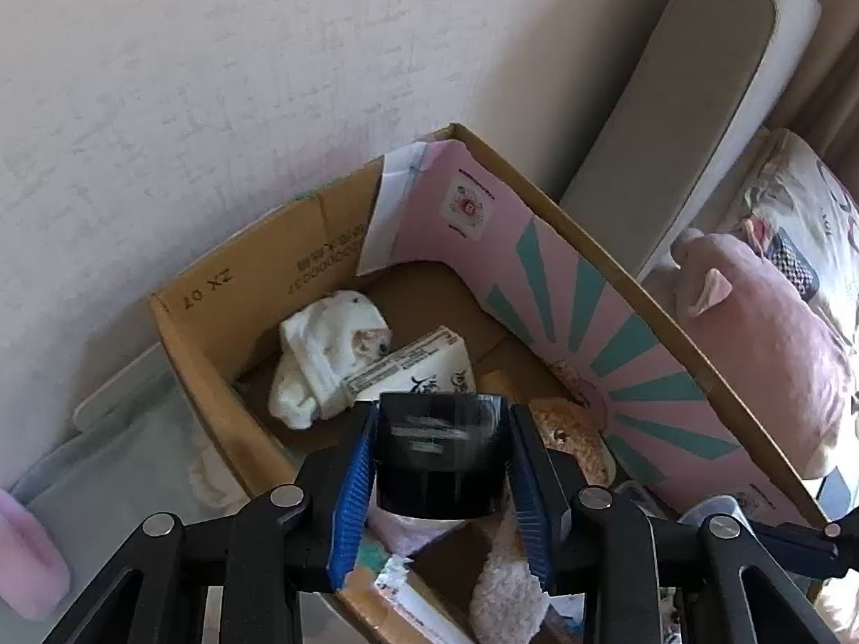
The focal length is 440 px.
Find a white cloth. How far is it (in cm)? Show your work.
Location: (329, 354)
Edge pixels: (281, 421), (359, 293)
Size in pixels = sqrt((359 - 281)**2 + (421 - 293)**2) = 150 px
Physical size ~ 8.0 cm
Distance = focal length * physical size / size in pixels = 440 * 8.0 / 150 = 23.5 cm
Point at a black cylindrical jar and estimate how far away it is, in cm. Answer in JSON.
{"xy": [439, 474], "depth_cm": 10.2}
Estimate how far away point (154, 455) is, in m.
0.22
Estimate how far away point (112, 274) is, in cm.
17.0
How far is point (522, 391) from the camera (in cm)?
25.1
